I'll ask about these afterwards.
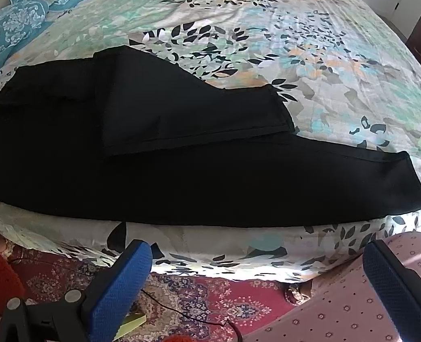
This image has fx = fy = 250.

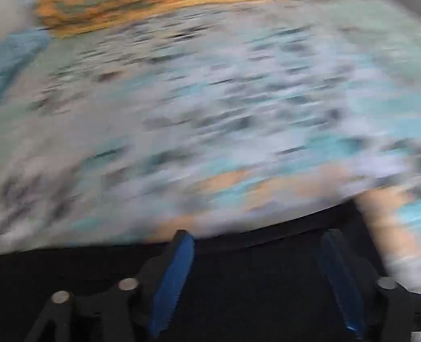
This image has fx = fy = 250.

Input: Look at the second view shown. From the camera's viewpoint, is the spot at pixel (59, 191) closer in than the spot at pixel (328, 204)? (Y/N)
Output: N
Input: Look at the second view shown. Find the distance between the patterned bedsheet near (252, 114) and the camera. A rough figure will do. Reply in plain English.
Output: The depth of the patterned bedsheet near (252, 114) is 10 inches.
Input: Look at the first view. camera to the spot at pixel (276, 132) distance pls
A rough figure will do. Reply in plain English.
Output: Looking through the camera, the spot at pixel (276, 132) is about 16 inches away.
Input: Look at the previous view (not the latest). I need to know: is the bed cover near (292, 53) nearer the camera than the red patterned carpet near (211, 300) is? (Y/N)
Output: Y
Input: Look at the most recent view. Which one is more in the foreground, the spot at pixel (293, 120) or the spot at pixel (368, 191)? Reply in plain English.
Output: From the camera's viewpoint, the closer of the spot at pixel (293, 120) and the spot at pixel (368, 191) is the spot at pixel (368, 191).
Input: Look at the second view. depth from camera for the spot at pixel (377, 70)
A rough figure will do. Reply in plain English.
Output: From where the picture was taken, the spot at pixel (377, 70) is about 11 inches away.
